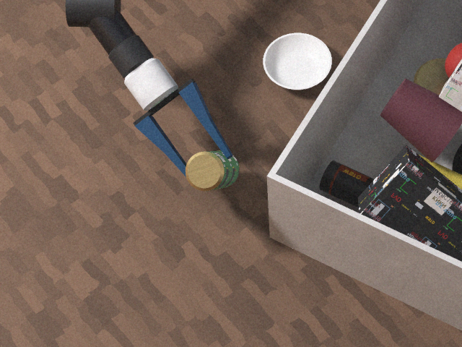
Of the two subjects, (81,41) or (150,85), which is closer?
(150,85)

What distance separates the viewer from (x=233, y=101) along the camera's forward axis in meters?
2.228

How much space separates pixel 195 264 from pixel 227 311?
87mm

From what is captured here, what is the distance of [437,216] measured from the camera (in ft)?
6.458

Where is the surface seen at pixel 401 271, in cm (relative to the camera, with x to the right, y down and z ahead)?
(22.5, 12.9, 197.7)

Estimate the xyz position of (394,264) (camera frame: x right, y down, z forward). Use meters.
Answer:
(0.215, 0.119, 1.971)

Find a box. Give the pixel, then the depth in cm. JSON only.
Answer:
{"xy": [416, 203], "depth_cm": 196.4}

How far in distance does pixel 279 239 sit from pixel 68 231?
0.301 meters

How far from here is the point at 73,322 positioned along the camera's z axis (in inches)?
80.93

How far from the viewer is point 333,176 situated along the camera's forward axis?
2099 mm

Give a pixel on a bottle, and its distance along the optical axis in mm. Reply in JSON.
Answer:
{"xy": [344, 183], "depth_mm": 2094}

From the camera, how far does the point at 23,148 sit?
2202 mm

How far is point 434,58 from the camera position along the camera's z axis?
2247 millimetres

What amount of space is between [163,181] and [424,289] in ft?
1.380

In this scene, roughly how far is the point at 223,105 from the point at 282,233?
251 mm

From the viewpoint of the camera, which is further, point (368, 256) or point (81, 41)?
point (81, 41)

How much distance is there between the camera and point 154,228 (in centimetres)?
212.4

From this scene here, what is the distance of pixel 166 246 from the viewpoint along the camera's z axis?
6.919 ft

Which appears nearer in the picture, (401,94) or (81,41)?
(401,94)
